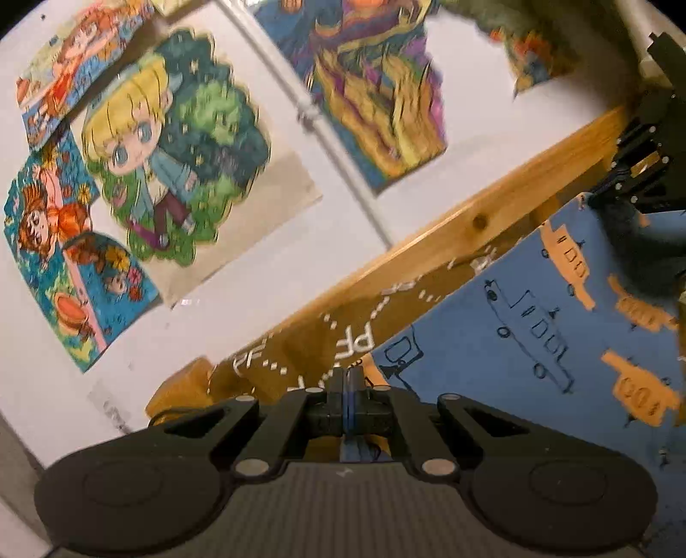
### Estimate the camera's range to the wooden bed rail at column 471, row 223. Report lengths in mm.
Looking through the camera, the wooden bed rail at column 471, row 223 is about 349 millimetres away.

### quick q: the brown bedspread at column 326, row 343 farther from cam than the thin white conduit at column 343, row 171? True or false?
False

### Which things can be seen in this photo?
There are colorful pictures on a wall, a thin white pipe, a wooden rail, brown patterned fabric, blue fabric with vehicle prints, and black gripper parts.

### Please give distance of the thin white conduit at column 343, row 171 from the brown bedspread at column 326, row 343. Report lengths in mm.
A string stretched from the thin white conduit at column 343, row 171 to the brown bedspread at column 326, row 343 would measure 228 millimetres.

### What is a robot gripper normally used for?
It is used to grasp, hold and move objects.

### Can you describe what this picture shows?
A tilted view past a black gripper shows blue fabric printed with vehicles and brown patterned fabric beside a wooden rail, with colorful cartoon-style pictures on a white wall behind.

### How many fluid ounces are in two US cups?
16 fluid ounces

